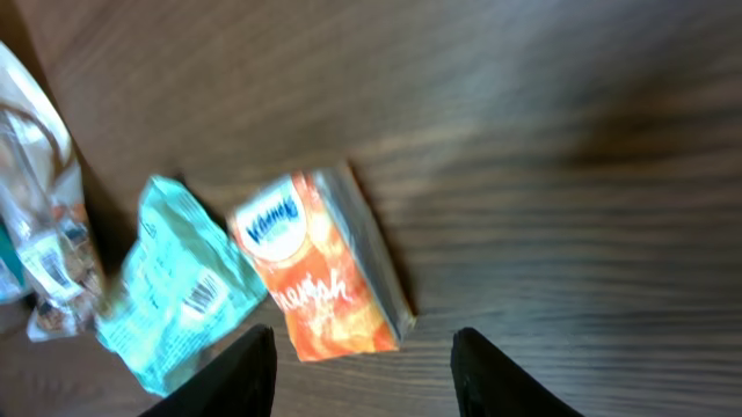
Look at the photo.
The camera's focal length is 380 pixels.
Query: For the teal packet at <191, 290> to come late in a sideways sweep across the picture, which side should the sweep start on, left or right?
Result: right
Query: If the picture were gradually cropped from its right side, which of the orange packet at <305, 231> or the teal packet at <191, 290> would survive longer?
Result: the teal packet
